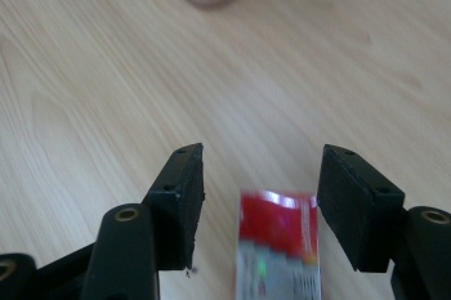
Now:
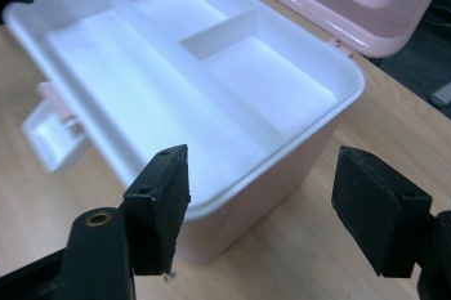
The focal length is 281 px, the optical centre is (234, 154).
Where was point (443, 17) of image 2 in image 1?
out of view
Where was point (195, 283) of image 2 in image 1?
[207, 25]
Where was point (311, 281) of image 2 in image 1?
[329, 26]
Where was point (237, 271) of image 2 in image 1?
[252, 16]
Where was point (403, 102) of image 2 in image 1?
out of view
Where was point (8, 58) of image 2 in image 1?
out of view
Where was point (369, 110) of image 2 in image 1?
out of view
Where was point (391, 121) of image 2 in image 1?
out of view
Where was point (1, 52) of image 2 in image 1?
out of view
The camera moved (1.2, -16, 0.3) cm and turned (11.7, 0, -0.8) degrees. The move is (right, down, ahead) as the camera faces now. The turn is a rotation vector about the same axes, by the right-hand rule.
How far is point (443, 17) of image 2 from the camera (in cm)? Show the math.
In image 1: out of view, so can't triangulate
Depth ≈ 154.1 cm
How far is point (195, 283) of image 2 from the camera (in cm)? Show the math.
In image 1: (207, 25)
Lens distortion: small
Corrected for the turn = (207, 25) rotated by (-11.7, 0, 0.8) degrees = (210, 89)
Parallax in y = 89 − 283 = -194 px
Pixels from centre = 89 − 154 = -65 px
Depth = (focal length × move down − pixels from centre × move ahead) / parallax = (281 × (-16) − (-65) × 0.3) / (-194) = (-4496 − (-19.5)) / (-194) = -4476.5 / (-194) = 23.1 cm
